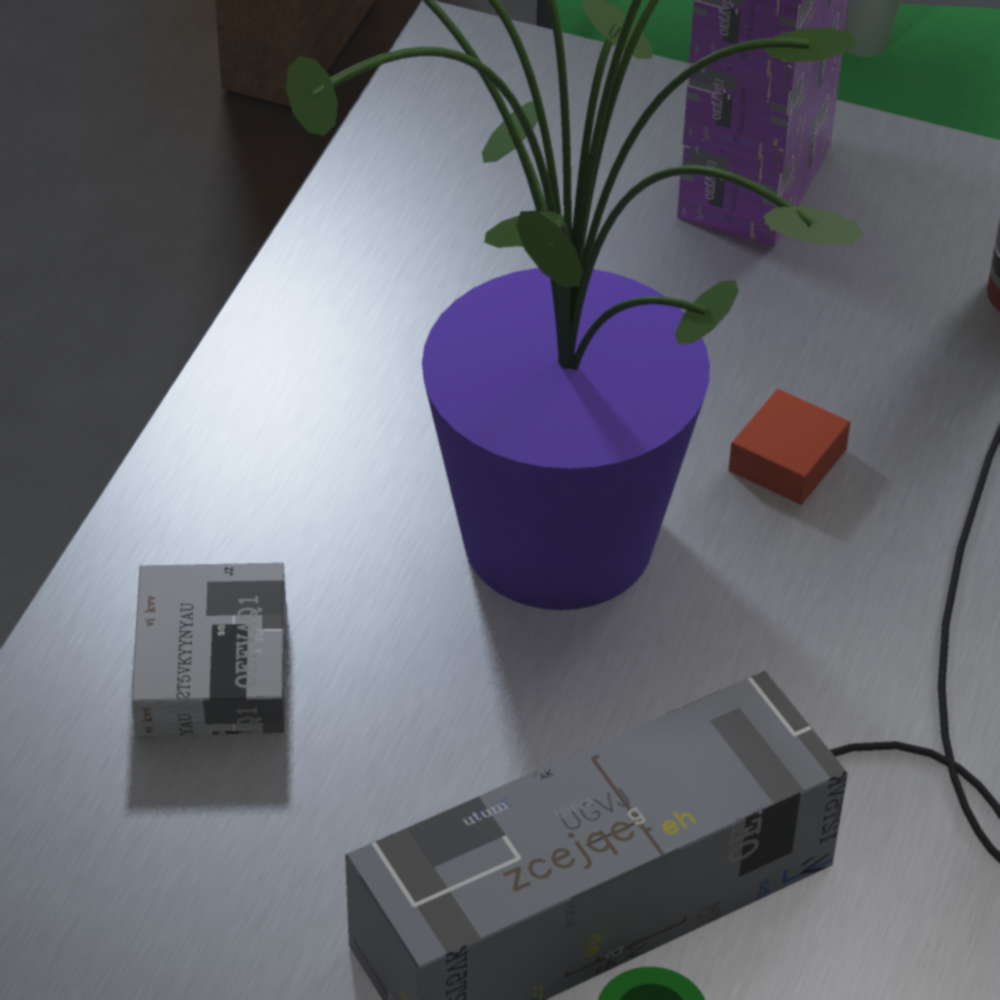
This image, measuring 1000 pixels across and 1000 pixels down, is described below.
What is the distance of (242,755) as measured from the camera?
141.2cm

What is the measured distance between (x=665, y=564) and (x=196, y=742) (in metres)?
0.26

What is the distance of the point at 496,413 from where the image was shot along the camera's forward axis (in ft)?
4.58

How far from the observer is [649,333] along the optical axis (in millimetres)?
1435

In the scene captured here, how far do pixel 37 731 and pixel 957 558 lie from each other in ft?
1.55

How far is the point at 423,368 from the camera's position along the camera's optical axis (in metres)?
1.42

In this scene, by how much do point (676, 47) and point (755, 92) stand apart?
1272 millimetres

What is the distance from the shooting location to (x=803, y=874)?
136.3cm

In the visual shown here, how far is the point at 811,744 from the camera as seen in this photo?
4.365ft

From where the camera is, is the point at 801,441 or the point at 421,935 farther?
the point at 801,441

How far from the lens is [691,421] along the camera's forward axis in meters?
1.40

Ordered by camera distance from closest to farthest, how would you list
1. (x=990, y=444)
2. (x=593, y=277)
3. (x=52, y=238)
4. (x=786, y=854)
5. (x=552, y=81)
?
(x=786, y=854) < (x=593, y=277) < (x=990, y=444) < (x=552, y=81) < (x=52, y=238)

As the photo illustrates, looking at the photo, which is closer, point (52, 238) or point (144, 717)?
point (144, 717)

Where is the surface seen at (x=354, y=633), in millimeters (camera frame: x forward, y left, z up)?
(1466, 73, -67)

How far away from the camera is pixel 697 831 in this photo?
1.30m

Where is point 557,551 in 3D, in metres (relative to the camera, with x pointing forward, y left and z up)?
(1.433, -0.028, -0.025)

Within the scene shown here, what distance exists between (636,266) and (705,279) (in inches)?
1.57
